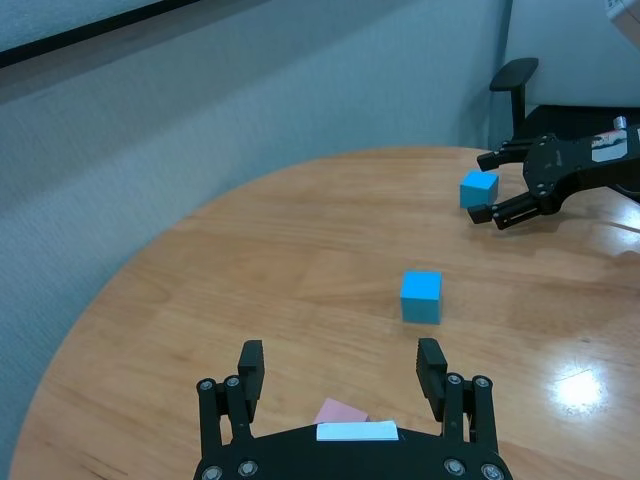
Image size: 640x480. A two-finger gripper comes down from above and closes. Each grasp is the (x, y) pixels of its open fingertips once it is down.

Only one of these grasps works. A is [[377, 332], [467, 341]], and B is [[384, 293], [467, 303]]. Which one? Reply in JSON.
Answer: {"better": "B", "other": "misses"}

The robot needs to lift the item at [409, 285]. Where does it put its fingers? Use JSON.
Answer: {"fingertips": [[392, 301], [455, 307]]}

